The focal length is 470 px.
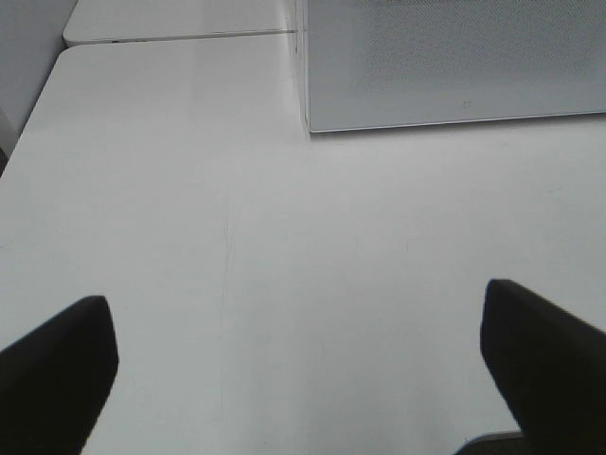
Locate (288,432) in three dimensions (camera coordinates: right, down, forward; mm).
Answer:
(-9, 164, 342)

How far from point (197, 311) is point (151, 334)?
0.041m

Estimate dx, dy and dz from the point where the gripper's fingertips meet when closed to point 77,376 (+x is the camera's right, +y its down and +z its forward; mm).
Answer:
(-48, 5, -19)

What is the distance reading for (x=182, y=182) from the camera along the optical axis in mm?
510

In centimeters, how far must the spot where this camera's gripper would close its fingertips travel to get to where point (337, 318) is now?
28.8

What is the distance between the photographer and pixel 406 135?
0.548 metres

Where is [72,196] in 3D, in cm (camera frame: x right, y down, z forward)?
(-24.4, -1.1, 50.2)

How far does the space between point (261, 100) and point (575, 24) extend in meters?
0.349

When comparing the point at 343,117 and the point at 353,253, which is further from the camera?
the point at 343,117

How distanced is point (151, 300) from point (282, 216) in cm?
14.7

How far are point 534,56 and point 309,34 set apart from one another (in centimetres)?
23.2

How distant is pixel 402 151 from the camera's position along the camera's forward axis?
1.739ft

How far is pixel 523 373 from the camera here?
0.104 meters

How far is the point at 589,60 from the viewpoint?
19.10 inches

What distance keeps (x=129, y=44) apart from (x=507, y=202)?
566 millimetres

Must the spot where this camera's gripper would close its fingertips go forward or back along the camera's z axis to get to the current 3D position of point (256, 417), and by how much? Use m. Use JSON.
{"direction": "forward", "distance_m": 0.229}

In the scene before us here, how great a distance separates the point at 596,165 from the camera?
0.506 metres

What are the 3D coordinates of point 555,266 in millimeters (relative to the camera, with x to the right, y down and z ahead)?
(229, 54, 426)

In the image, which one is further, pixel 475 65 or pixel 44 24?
pixel 44 24

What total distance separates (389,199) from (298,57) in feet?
0.679

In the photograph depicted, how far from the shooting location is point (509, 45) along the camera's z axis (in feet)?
1.532

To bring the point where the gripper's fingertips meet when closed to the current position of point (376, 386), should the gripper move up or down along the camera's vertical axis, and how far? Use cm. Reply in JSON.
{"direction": "down", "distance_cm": 10.6}

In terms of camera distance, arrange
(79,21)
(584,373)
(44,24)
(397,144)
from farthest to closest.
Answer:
(79,21) > (44,24) > (397,144) > (584,373)

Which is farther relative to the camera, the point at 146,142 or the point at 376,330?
the point at 146,142

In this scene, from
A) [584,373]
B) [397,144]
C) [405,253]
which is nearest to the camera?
[584,373]

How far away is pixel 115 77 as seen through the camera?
64.4cm

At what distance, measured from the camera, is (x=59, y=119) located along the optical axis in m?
0.588
